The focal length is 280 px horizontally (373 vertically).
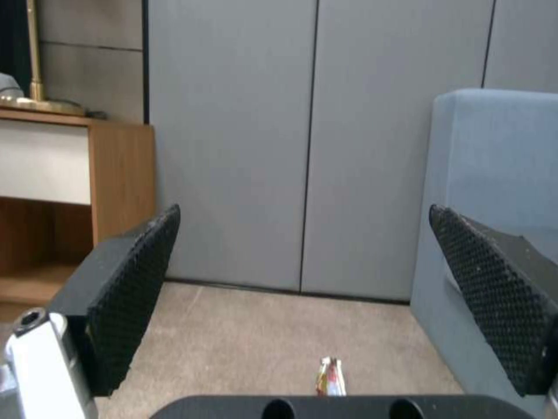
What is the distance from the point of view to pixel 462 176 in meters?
0.783

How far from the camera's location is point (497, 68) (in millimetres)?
900

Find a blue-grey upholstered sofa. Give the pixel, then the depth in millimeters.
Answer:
[489,169], 774 millimeters

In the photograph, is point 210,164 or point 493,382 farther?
point 210,164

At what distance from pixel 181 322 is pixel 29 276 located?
0.506 meters

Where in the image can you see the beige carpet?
(250, 343)

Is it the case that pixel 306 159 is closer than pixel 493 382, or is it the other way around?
pixel 493 382

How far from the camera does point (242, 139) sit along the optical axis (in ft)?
3.308

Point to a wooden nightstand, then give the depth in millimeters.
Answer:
[76, 191], 722 millimeters

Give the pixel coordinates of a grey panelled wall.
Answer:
[290,145]

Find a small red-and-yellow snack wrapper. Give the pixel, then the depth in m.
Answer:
[330, 376], 0.649 m

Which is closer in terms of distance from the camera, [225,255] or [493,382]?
[493,382]

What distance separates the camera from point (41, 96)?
844 millimetres

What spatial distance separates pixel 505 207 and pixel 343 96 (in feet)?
1.726

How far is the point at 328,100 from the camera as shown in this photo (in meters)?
0.960

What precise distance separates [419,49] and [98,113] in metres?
1.118

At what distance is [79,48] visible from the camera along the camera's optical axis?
0.982 m

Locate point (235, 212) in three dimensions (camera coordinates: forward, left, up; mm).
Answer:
(1065, 166, -11)

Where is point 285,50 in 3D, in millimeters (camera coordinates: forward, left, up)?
(940, -16, 393)

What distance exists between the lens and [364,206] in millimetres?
1023

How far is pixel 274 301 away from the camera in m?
1.047

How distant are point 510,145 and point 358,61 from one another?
0.463 metres
